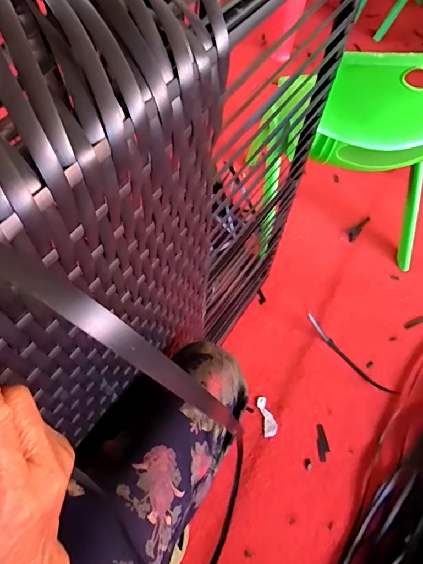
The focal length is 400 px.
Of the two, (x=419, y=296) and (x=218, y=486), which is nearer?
(x=218, y=486)

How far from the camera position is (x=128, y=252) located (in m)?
0.26

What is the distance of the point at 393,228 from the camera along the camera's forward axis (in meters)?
0.96

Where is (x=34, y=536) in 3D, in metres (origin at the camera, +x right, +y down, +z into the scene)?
(-0.082, 0.118, 0.190)

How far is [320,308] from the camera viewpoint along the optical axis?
873mm

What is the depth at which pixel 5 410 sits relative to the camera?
180mm

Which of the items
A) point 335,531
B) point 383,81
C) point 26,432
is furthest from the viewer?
point 335,531

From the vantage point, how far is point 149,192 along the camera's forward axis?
0.787 feet

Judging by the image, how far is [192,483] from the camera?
1.348 ft

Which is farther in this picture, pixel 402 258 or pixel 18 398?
pixel 402 258

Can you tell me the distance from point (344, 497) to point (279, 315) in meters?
0.35

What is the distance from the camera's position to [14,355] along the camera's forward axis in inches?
8.74

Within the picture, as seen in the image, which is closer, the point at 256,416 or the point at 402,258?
the point at 256,416

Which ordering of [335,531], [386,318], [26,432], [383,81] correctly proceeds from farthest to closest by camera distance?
[386,318]
[335,531]
[383,81]
[26,432]

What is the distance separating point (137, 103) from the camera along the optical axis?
0.626 ft

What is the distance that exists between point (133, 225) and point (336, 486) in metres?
0.66

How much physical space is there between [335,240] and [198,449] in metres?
0.65

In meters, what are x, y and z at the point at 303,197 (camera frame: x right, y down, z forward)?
(0.222, -0.205, 0.971)

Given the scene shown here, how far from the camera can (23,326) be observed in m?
0.21

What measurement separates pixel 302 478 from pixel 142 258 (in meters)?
0.61

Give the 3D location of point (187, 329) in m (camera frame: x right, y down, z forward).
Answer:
(-0.030, 0.060, 0.516)

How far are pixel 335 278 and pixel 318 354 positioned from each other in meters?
0.18

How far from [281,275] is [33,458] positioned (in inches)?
29.10
